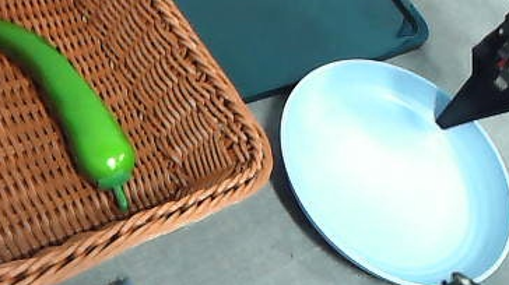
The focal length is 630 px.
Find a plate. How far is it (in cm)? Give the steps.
Location: (392, 176)
Endpoints: (297, 83), (494, 270)
Size in the image = √((494 − 297)² + (270 − 83)²) = 272 px
Real size ≈ 19.9 cm
Distance from the camera = focal length × real size ÷ size in the image = 630 × 19.9 ÷ 272 = 46.1 cm
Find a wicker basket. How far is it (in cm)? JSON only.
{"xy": [241, 168], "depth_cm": 37.5}
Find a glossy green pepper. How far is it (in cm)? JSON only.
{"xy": [76, 99], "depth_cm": 37.3}
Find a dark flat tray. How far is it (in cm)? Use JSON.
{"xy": [274, 2], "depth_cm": 54.5}
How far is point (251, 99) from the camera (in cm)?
47.2
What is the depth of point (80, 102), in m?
0.373
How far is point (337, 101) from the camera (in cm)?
51.2
